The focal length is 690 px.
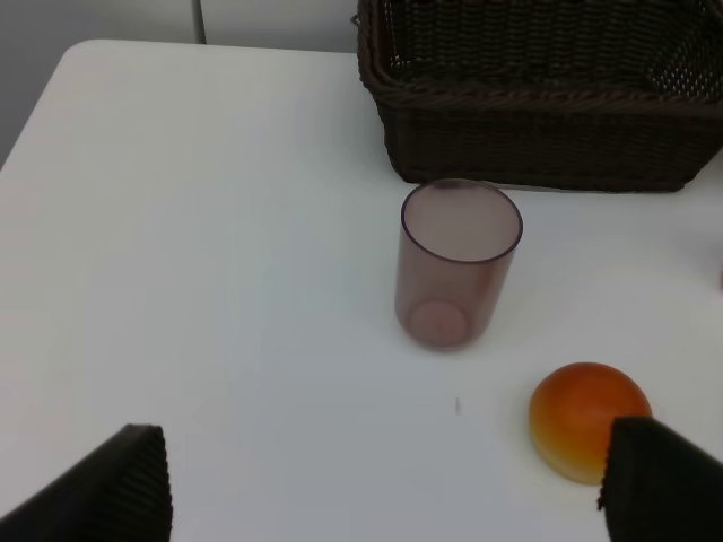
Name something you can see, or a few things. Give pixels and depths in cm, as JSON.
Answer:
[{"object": "dark basket", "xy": [542, 102], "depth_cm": 46.3}, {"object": "fruit", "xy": [588, 419], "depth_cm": 38.2}, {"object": "cup", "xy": [458, 263], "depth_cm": 37.8}]

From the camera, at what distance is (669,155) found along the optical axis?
20.35 inches

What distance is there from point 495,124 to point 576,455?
0.232m

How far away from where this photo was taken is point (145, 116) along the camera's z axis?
60.5 cm

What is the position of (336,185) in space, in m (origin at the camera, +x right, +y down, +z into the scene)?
(-0.019, -0.067, 0.559)

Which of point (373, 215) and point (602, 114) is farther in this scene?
point (373, 215)

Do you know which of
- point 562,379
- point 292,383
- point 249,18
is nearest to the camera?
point 562,379

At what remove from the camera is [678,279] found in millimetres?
509

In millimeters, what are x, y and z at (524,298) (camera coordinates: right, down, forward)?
(118, 22, 491)

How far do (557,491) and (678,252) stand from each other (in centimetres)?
22.9

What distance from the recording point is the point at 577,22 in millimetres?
615

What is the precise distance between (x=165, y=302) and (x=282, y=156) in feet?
0.562

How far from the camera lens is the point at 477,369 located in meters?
0.451

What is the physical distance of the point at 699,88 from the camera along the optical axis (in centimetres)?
56.7

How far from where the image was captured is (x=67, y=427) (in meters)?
0.411

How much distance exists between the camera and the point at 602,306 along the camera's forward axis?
1.606 feet

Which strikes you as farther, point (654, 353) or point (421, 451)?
point (654, 353)

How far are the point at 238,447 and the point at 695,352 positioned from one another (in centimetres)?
30.7
